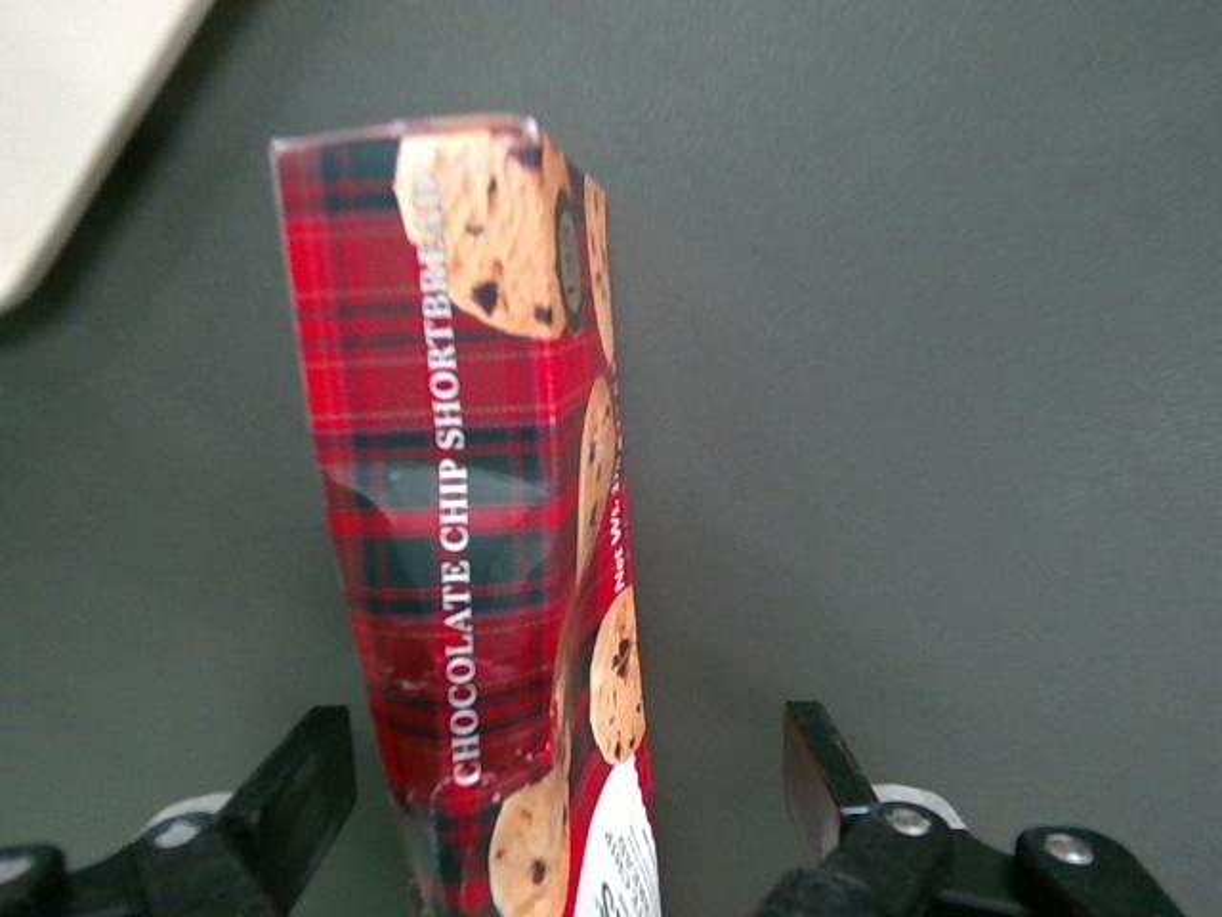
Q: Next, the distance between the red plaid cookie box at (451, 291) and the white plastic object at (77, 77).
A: About 5.8 inches.
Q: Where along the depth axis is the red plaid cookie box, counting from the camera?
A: Estimated at 4.2 inches.
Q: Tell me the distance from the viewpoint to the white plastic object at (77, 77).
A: The depth is 7.0 inches.
